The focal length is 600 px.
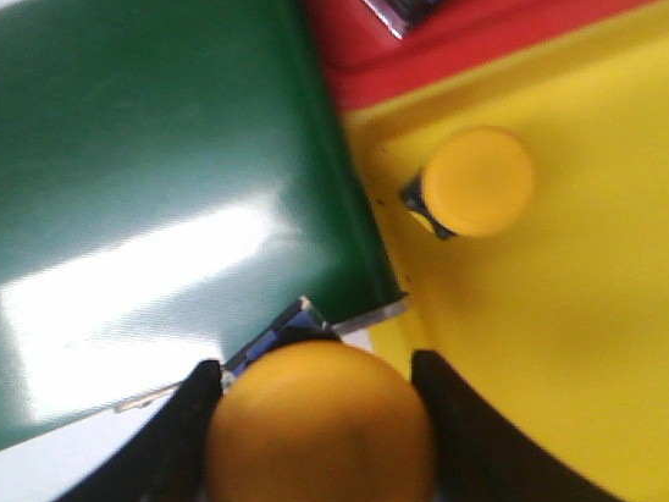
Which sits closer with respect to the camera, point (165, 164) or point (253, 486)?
point (253, 486)

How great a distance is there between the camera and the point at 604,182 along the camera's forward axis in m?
0.27

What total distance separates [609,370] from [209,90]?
0.21 metres

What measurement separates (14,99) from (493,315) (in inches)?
8.22

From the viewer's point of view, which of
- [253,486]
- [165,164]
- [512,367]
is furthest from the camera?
[512,367]

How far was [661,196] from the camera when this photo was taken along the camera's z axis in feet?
0.88

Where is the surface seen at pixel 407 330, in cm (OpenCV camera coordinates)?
(3.1, 3.3, 25.3)

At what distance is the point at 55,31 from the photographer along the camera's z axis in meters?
0.20

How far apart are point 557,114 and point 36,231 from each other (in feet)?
0.71

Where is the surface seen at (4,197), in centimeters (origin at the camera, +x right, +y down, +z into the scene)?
(-11.4, -1.9, 20.6)

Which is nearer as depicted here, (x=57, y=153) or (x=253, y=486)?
(x=253, y=486)

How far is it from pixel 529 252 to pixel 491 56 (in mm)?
86

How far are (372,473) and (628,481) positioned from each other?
235 millimetres

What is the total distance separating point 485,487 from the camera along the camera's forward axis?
7.2 cm

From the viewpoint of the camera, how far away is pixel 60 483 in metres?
0.28

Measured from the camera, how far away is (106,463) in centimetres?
7.9

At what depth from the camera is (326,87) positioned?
208 mm

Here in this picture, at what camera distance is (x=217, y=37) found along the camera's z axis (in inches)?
7.87

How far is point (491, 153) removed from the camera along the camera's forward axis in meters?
0.19

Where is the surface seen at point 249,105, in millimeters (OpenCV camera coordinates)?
(-29, -49, 201)

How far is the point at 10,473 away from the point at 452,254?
0.23 meters

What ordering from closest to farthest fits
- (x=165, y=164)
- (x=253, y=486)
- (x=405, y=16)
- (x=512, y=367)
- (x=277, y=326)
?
(x=253, y=486)
(x=277, y=326)
(x=165, y=164)
(x=405, y=16)
(x=512, y=367)

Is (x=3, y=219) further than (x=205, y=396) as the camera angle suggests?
Yes
